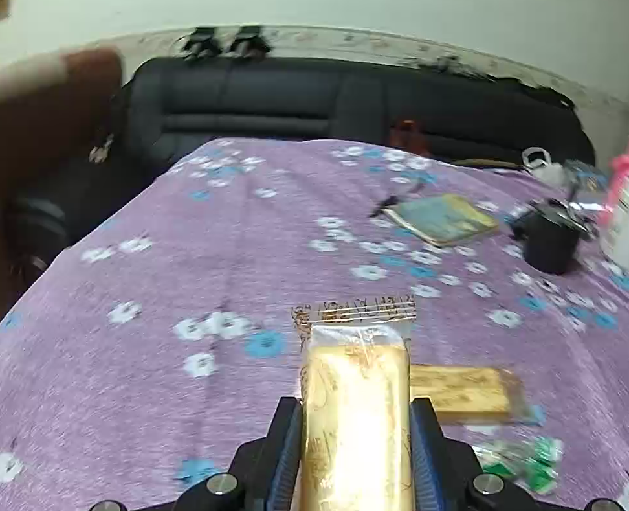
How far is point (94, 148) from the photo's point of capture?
1.288 m

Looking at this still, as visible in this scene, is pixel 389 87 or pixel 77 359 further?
pixel 389 87

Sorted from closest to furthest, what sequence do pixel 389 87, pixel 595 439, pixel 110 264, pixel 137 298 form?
pixel 595 439
pixel 137 298
pixel 110 264
pixel 389 87

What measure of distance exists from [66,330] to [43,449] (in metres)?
0.087

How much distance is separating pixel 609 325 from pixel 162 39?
5.833 ft

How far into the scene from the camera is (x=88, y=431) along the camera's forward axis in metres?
0.165

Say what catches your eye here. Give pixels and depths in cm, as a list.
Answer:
- golden cake bar [355,437]: 10.7 cm
- counter [164,228]: 33.7 cm

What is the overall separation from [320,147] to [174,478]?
50.9cm

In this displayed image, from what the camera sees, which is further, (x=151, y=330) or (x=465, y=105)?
(x=465, y=105)

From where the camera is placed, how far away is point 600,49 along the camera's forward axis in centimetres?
126.0

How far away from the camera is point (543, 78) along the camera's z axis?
1.381 metres

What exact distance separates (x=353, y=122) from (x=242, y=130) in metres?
0.379

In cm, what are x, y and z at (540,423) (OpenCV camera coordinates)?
(13.0, 9.5, 18.8)

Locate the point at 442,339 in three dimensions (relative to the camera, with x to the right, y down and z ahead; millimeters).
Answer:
(82, 53, 243)

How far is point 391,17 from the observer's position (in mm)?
1355

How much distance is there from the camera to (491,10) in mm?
1283

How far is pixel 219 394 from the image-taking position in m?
0.198

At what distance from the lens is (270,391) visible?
20.3cm
